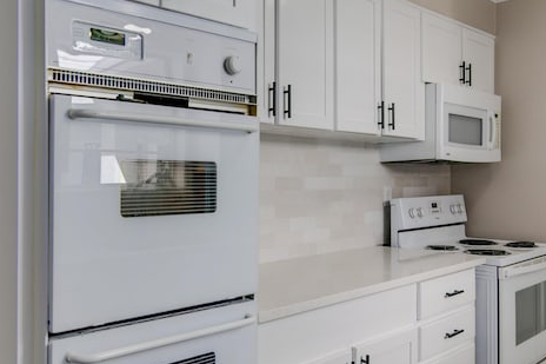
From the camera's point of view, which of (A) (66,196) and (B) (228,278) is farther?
(B) (228,278)

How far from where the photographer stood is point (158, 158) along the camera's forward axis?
4.30 feet

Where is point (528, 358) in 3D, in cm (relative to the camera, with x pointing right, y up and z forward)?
(136, -93, 290)

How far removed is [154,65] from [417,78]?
1.88m

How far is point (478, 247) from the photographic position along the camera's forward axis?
3.13m

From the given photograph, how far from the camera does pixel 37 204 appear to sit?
3.75 ft

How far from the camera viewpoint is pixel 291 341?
1758 millimetres

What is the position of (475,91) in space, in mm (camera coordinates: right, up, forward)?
(1183, 528, 3204)

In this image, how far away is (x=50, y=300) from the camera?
1.14m

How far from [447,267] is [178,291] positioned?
59.6 inches

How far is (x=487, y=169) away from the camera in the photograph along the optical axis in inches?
142

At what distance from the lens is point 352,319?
1995mm

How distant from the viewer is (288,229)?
8.55 ft

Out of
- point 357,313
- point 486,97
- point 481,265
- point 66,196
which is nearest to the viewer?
point 66,196

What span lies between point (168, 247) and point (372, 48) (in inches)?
65.2

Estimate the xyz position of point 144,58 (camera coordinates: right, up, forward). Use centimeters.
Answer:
(-31, 29, 130)

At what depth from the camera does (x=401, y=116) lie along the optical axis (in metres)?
2.79

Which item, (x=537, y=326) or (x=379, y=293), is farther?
(x=537, y=326)

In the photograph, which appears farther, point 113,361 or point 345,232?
point 345,232

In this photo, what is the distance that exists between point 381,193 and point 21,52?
92.6 inches

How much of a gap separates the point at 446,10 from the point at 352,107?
114 cm

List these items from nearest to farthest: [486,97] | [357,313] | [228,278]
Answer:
[228,278] → [357,313] → [486,97]

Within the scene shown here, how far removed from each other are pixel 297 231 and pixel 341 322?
76cm
